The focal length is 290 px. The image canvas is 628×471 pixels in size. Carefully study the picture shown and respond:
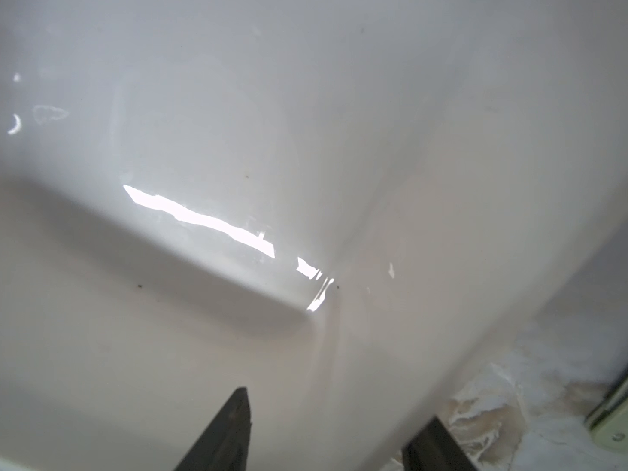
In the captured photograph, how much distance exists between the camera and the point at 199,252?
0.412 ft

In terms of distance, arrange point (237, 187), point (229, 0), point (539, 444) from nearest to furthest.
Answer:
point (229, 0)
point (237, 187)
point (539, 444)

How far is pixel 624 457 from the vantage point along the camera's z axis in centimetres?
15.6

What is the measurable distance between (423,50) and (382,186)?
0.141 feet

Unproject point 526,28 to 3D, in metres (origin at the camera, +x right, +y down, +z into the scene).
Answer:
(0.067, -0.061, 0.089)

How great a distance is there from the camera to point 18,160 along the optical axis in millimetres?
112

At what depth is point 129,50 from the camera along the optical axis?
9.8 centimetres

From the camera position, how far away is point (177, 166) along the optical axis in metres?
0.11

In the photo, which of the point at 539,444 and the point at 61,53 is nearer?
the point at 61,53

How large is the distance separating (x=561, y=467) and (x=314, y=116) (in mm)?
228

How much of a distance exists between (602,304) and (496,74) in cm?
10.8

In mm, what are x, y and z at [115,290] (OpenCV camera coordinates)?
(-84, 22, 126)

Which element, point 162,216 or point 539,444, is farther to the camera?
point 539,444

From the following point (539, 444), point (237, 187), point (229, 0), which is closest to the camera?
point (229, 0)

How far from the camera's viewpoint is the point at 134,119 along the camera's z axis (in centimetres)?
10.6

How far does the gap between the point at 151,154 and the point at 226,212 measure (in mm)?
33

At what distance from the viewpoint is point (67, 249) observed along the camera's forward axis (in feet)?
0.40

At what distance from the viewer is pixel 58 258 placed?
12.1cm

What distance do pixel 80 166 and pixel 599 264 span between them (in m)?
0.21

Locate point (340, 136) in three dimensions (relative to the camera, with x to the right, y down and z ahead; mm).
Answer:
(10, -33, 104)

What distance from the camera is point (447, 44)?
92 millimetres

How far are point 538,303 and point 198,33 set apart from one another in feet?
0.54

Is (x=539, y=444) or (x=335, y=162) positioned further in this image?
(x=539, y=444)
